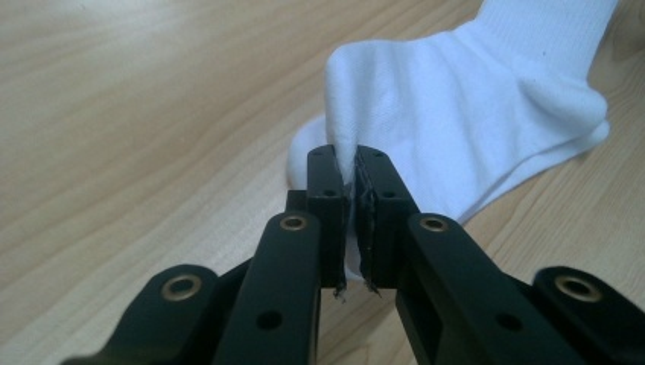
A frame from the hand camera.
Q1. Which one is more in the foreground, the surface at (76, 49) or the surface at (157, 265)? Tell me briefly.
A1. I'd say the surface at (157, 265).

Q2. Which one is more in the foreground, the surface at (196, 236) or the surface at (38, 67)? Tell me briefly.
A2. I'd say the surface at (196, 236).

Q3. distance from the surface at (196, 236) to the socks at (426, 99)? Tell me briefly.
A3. That's roughly 13.0 centimeters.

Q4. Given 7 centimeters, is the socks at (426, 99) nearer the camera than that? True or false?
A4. False

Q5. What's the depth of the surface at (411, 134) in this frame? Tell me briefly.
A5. Roughly 15.3 centimeters.

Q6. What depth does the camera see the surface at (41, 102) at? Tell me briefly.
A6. Roughly 16.7 centimeters from the viewpoint.

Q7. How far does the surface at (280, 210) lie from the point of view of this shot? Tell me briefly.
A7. 15.8 centimeters, roughly.

